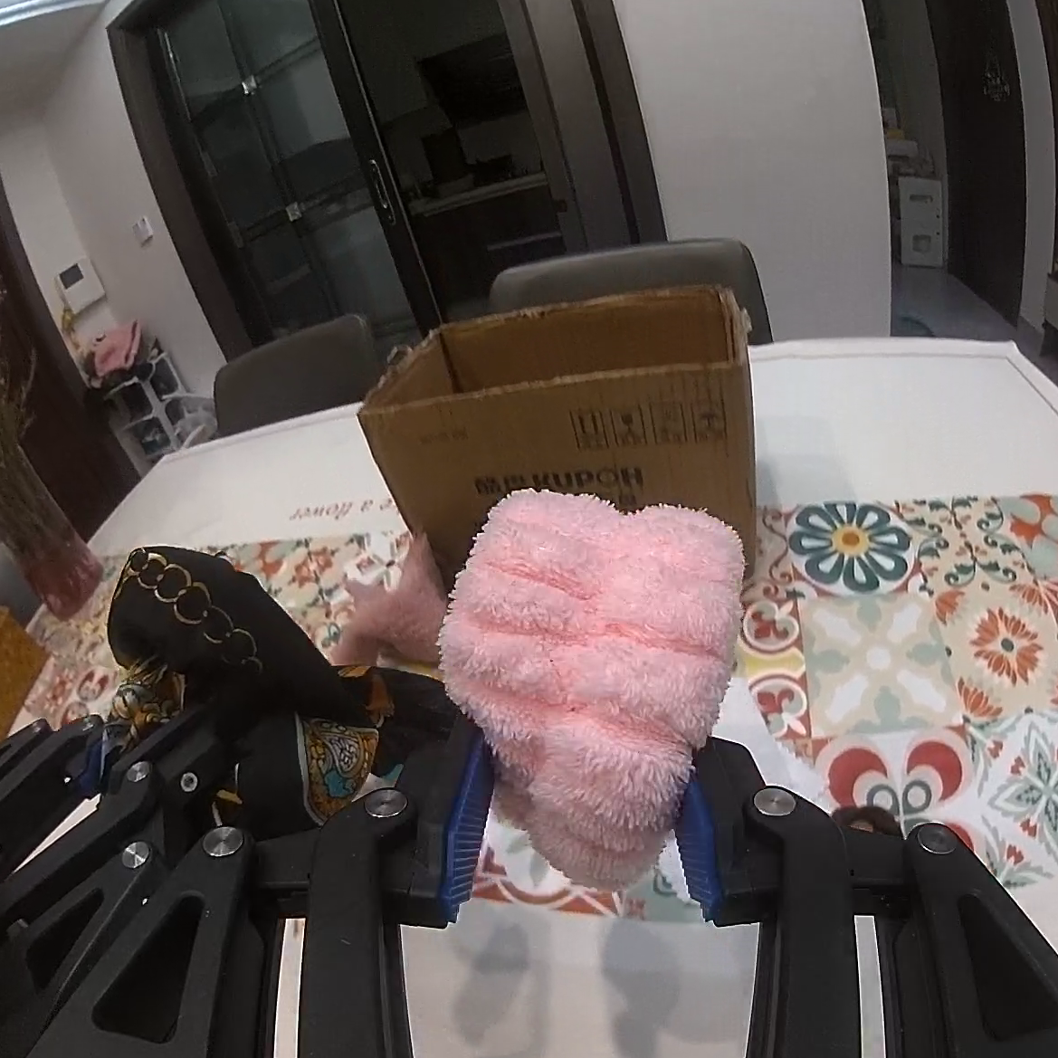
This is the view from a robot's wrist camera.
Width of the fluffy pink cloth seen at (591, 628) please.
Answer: about 5.1 centimetres
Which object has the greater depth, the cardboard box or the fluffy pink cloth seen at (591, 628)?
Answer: the cardboard box
